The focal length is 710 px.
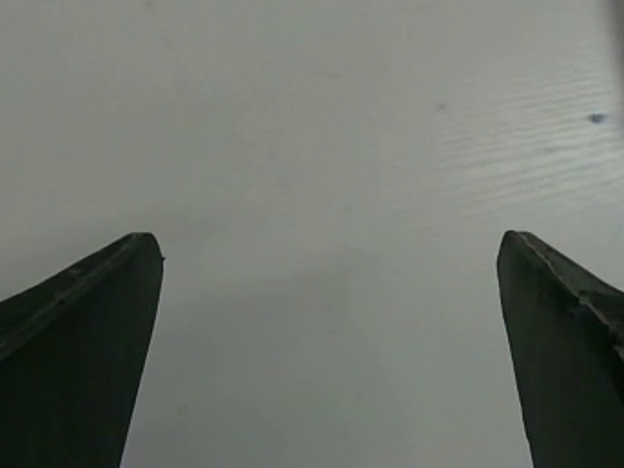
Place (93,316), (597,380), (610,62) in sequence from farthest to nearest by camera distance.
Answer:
(610,62) → (93,316) → (597,380)

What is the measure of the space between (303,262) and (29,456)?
0.185m

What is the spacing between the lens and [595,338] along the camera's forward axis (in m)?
0.090

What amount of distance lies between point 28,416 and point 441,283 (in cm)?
19.8

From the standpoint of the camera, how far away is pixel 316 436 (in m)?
0.279

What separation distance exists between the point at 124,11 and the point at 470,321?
7.18 inches

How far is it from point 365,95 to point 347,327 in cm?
9.0

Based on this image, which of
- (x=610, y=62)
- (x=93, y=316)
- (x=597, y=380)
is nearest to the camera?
(x=597, y=380)

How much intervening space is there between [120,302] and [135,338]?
1.2 centimetres

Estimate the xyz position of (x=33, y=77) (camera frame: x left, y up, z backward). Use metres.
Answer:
(0.110, 0.062, -0.283)

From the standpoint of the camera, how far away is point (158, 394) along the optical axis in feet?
0.927

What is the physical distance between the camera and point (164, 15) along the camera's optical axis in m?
0.278

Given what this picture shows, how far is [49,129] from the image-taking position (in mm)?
283

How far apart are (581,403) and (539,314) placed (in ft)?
0.073

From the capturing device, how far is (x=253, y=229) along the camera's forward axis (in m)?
0.278

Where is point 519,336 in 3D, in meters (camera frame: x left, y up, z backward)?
(-0.039, -0.019, -0.134)

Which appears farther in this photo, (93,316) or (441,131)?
(441,131)

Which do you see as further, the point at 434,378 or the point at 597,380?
the point at 434,378

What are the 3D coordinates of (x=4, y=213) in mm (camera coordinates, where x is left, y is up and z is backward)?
(120, 9, -285)

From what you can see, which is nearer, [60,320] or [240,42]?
[60,320]

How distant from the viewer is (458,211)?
27.2 cm

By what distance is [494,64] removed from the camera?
0.269 metres

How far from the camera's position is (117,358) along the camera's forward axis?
127 millimetres
